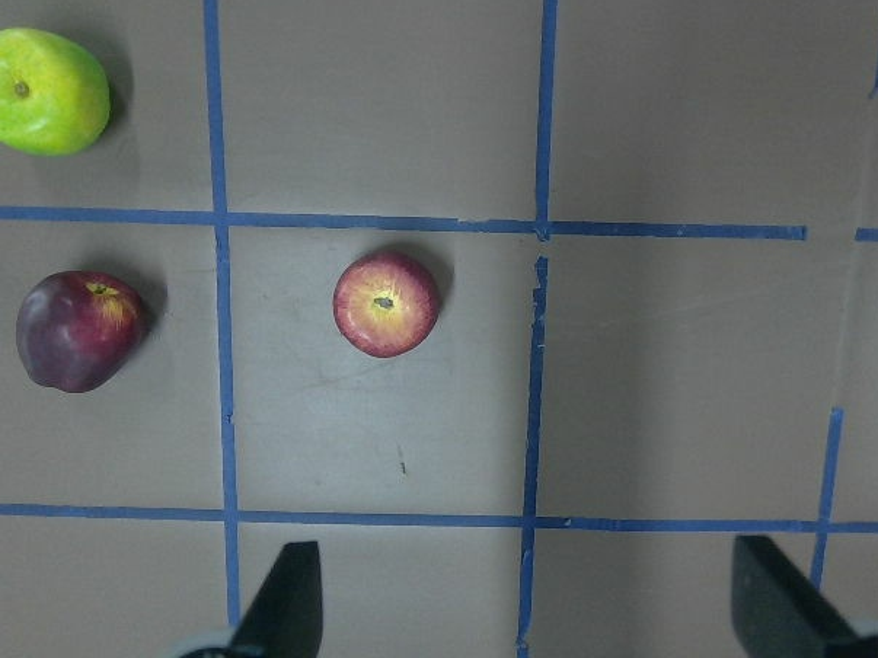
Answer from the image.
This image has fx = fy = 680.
**Question:** Is the lime-green round apple seen at [53, 82] inside a full-height crop that spans from the image's right edge to the gripper?
**Answer:** no

**Question:** Which side should I shove the lime-green round apple seen at [53, 82] from, left or right, so it slides out of the frame across the more distant side edge?
**Answer:** left

**Question:** If the red apple seen at [82, 319] is the target, which direction of camera turn would worsen the aim, left or right?
**Answer:** right

**Question:** Trimming the picture strip by strip from its top, does the lime-green round apple seen at [53, 82] survive longer than the red apple seen at [82, 319]?
**Answer:** no

